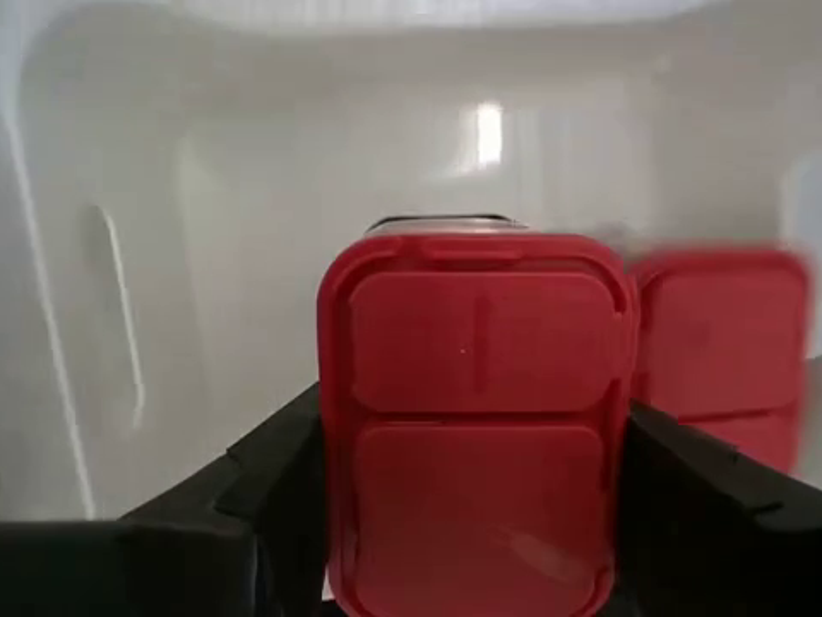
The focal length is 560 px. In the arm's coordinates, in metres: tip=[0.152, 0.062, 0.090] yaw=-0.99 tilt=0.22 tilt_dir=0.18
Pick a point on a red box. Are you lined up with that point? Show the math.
Red box: at (476, 436)
Spot straight below the gripper: (464, 408)
Gap right in the image ≈ -0.003 m
Gap up in the image ≈ 0.005 m (measured parallel to the ground, though from here the point appears below the landing spot)
Image right, in the arm's axes = (cos(yaw), sin(yaw)) = (cos(-0.99), sin(-0.99)) = (0.549, -0.836)
Image up, in the arm's axes = (-sin(yaw), cos(yaw)) = (0.836, 0.549)
Move = gap right · image right + gap up · image up = -0.003 · (0.549, -0.836) + 0.005 · (0.836, 0.549) = (0.003, 0.005) m
New position = tip + move = (0.152, 0.062) + (0.003, 0.005) = (0.155, 0.067) m
Distance to move = √(0.003² + 0.005²) = 0.006 m
Lined up (within 0.02 m)? 0.006 < 0.02, so yes
